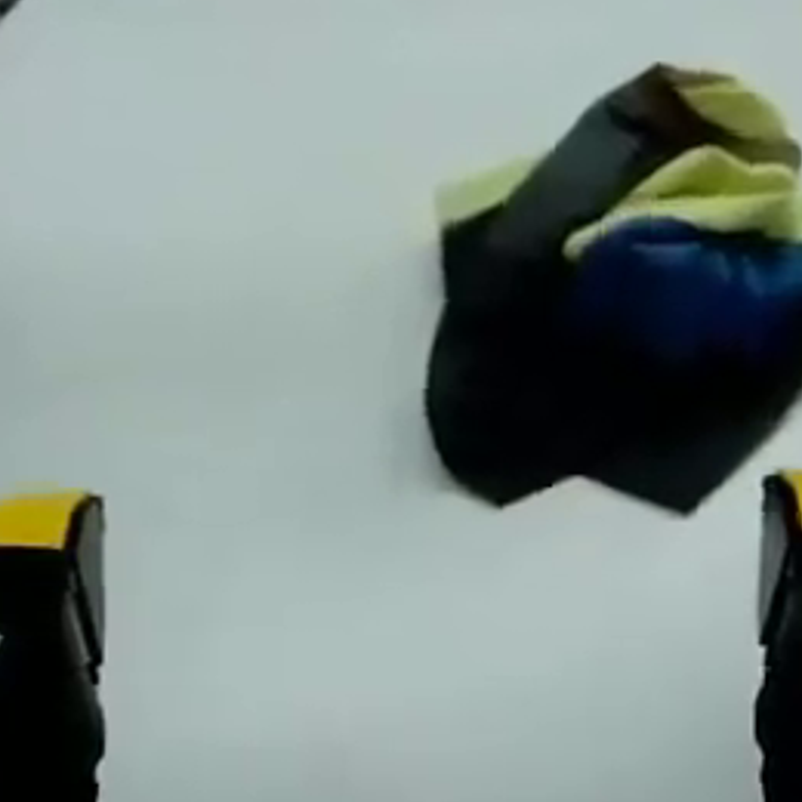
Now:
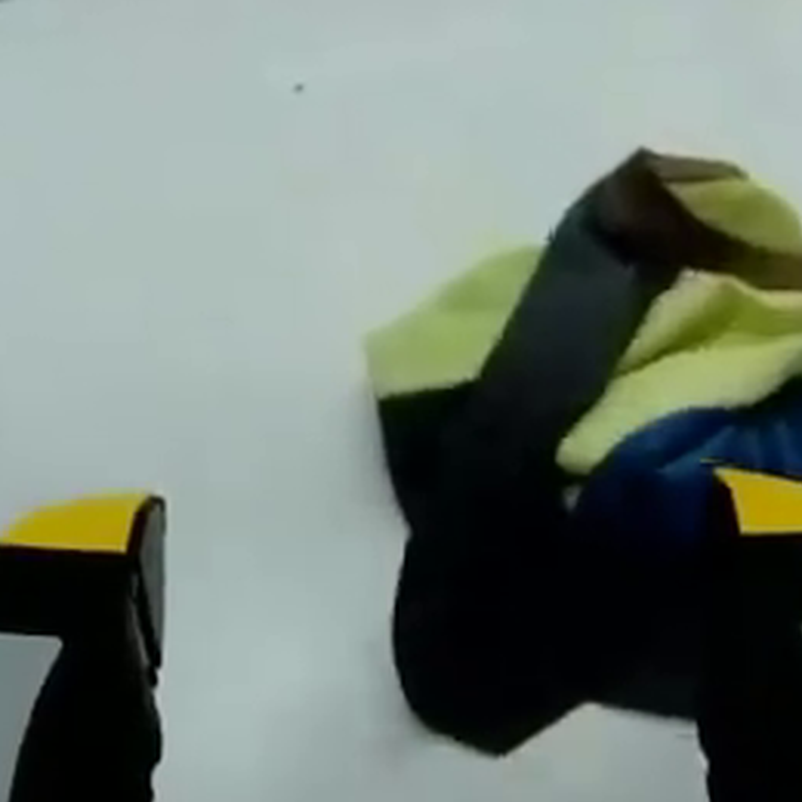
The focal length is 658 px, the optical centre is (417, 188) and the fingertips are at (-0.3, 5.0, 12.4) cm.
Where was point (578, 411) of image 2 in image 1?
[585, 220]
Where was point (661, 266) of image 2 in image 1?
[666, 143]
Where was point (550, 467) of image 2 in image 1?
[560, 254]
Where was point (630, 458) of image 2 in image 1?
[615, 236]
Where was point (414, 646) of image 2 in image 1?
[446, 398]
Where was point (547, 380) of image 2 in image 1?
[561, 200]
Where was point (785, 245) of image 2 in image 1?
[768, 134]
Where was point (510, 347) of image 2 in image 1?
[533, 181]
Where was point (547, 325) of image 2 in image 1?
[565, 168]
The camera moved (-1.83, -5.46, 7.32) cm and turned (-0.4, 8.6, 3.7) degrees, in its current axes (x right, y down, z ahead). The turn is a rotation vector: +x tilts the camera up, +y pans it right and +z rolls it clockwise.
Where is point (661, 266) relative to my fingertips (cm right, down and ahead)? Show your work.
Match in image 1: (666, 143)
Lens distortion: small
With the camera's turn undone = (666, 143) rotated by (0.4, -8.6, -3.7) degrees = (555, 128)
Shift in y = 128 - 266 = -138 px
Pixels from centre = 128 - 188 = -60 px
Depth = (focal length · move down - pixels from centre · move ahead) / shift = (658 · (-5.46) - (-60) · 7.32) / (-138) = (-3592.68 - (-439.2)) / (-138) = -3153.48 / (-138) = 22.9 cm
Right of the camera ≈ 8.9 cm
Down from the camera ≈ 2.9 cm
From the fingertips = (right, down, depth) - fingertips = (8.9, 2.9, 22.9) - (-0.3, 5.0, 12.4) = (9.2, -2.1, 10.5) cm
Between the fingers? no
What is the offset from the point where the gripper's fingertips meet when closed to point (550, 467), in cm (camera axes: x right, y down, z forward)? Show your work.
Match in image 1: (560, 254)
Lens distortion: too large to triangulate
Depth by eye ≈ 16.2 cm
Right of the camera ≈ 3.6 cm
Down from the camera ≈ 7.4 cm
From the fingertips = (right, down, depth) - fingertips = (3.6, 7.4, 16.2) - (-0.3, 5.0, 12.4) = (3.9, 2.4, 3.8) cm
Between the fingers? no
